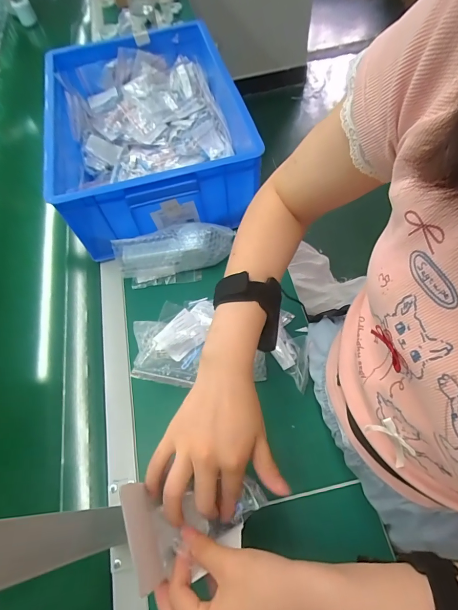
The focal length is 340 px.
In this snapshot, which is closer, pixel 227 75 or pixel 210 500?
pixel 210 500

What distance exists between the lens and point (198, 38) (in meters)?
0.74

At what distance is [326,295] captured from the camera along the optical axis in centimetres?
113.3

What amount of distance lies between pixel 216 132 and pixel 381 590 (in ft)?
2.45

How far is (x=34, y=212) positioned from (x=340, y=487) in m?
1.59

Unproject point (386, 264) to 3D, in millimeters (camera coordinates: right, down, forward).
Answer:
(103, -27, 223)

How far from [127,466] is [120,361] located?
207 mm

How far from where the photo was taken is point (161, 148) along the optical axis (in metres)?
0.73

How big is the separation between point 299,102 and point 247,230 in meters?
2.19

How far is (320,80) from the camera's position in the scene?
7.942ft

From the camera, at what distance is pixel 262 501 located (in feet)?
0.98

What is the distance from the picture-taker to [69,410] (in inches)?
20.46

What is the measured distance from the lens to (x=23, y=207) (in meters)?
1.46

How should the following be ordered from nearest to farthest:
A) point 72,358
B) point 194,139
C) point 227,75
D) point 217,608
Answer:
point 217,608 < point 72,358 < point 227,75 < point 194,139

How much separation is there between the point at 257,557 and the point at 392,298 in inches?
8.19

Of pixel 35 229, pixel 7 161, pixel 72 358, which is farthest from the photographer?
pixel 35 229

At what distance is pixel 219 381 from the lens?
0.29 m

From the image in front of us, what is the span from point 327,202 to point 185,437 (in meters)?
0.24

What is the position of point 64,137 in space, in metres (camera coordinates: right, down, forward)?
(-0.313, -0.318, 0.645)

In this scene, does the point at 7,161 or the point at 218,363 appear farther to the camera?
the point at 7,161

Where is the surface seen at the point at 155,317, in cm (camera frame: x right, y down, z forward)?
(-13.3, 2.2, 62.0)

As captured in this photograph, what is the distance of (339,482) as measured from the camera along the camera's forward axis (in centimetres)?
44.8

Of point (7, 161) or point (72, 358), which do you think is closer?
point (72, 358)
